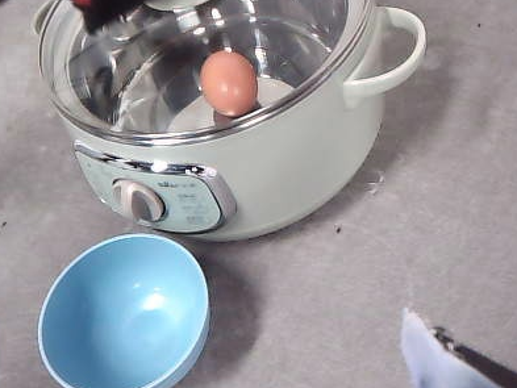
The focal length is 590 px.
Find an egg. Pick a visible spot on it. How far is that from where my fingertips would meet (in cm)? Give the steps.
Where the fingertips would meet: at (206, 335), depth ~ 13.4 cm
Egg: at (226, 78), depth ~ 44.3 cm
Ahead = object depth - fingertip depth = 44.3 - 13.4 = 30.9 cm
Right of the fingertips ~ 1.5 cm
Down from the fingertips ~ -13.3 cm
Straight-line distance = sqrt(ahead**2 + right**2 + down**2) = sqrt(30.9**2 + 1.5**2 + (-13.3)**2) = 33.7 cm
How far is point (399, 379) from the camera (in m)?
0.380
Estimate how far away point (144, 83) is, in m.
0.510
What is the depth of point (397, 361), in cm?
38.6
